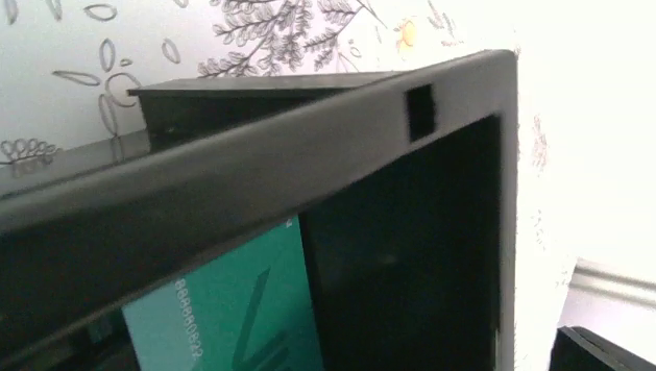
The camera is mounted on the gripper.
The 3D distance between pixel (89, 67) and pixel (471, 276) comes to ninety-nine millimetres.
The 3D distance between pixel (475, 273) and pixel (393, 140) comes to fifty-one millimetres.
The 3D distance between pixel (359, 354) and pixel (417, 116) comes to ninety-six millimetres.
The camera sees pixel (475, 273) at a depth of ninety-six millimetres.
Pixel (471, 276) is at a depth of ninety-seven millimetres.
